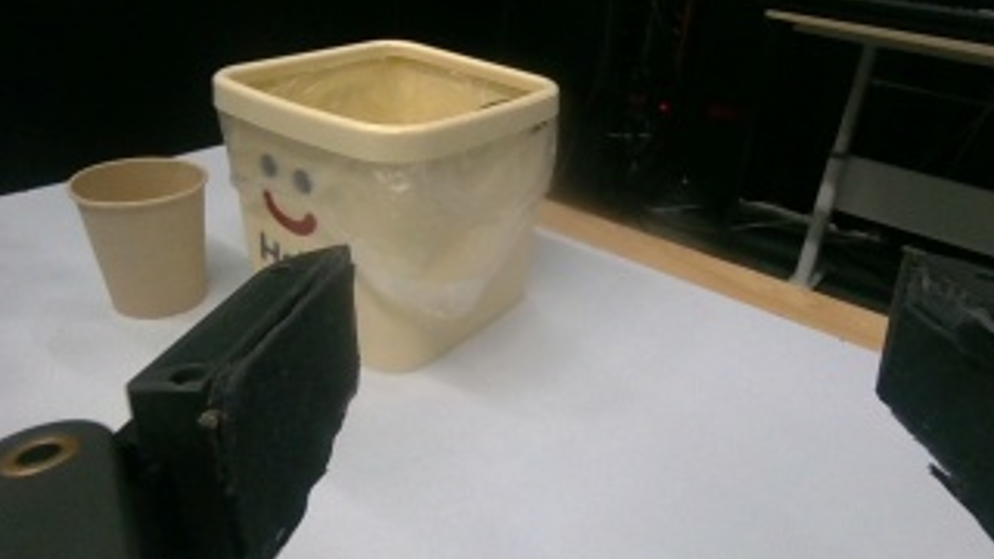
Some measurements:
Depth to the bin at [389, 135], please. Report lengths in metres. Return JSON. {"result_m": 0.316}
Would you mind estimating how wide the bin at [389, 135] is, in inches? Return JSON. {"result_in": 7.2}
